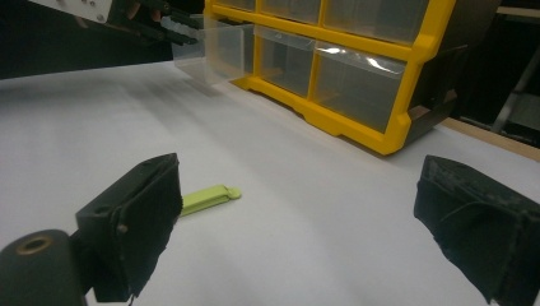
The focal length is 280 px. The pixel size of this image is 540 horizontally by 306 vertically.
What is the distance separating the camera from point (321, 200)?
0.823ft

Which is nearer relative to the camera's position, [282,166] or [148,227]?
[148,227]

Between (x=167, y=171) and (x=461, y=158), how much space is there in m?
0.352

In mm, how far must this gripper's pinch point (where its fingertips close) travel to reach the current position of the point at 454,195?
56

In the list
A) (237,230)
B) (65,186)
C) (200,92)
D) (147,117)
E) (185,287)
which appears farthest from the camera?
(200,92)

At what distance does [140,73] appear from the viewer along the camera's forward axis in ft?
1.708

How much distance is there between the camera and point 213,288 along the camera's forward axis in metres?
0.176

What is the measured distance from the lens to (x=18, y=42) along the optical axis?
47.8 cm

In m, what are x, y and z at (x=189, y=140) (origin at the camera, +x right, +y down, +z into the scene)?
(-0.094, -0.015, 0.327)

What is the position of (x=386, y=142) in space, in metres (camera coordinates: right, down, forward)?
(0.127, -0.012, 0.298)

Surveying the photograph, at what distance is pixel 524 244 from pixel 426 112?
286mm

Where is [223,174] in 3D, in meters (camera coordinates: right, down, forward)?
(-0.045, 0.020, 0.277)

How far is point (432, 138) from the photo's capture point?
361mm

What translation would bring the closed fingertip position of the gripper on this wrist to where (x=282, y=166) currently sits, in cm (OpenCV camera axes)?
(0.5, 0.5, 18.0)

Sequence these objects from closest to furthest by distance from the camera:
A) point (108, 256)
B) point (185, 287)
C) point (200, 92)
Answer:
point (108, 256) → point (185, 287) → point (200, 92)

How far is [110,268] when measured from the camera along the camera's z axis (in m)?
0.065

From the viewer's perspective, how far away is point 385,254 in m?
0.205

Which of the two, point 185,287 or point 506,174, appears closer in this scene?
point 185,287

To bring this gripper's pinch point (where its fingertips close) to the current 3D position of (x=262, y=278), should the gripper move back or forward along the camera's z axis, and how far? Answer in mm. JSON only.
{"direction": "forward", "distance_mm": 72}

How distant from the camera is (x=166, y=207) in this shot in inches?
3.32

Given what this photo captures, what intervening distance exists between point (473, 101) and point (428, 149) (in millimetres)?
1403

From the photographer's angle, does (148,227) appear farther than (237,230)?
No

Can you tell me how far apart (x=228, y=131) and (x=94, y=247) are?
0.290 metres

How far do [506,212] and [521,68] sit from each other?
1.612m

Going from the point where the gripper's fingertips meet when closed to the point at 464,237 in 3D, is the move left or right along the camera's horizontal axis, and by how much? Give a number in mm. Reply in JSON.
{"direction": "right", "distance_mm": 42}

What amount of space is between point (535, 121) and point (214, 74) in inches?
58.03

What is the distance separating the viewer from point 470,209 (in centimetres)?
6.9
